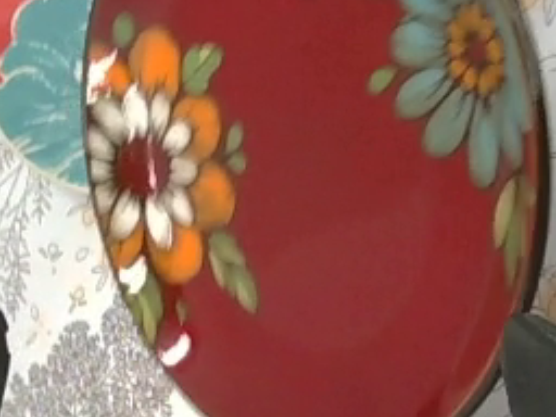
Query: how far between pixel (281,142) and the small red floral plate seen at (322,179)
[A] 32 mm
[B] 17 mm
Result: B
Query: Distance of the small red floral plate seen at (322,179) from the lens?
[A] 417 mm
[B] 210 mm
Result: B
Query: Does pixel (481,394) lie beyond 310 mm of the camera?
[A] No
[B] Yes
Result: A
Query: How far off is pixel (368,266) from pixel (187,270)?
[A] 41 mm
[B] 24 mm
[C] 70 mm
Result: C
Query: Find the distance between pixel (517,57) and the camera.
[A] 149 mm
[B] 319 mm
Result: A
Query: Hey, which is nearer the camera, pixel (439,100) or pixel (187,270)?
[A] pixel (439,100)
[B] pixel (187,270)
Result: A
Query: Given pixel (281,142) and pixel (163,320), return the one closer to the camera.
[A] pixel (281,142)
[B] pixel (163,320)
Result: A
